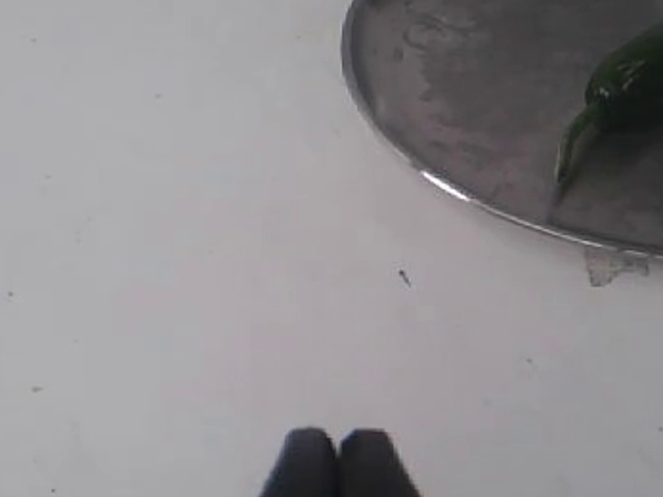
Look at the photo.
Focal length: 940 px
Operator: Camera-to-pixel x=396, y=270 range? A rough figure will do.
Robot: Around 0.32 meters.
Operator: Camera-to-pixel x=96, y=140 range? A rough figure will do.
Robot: Around 0.37 meters.
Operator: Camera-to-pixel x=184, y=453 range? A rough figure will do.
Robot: Around 0.26 meters.
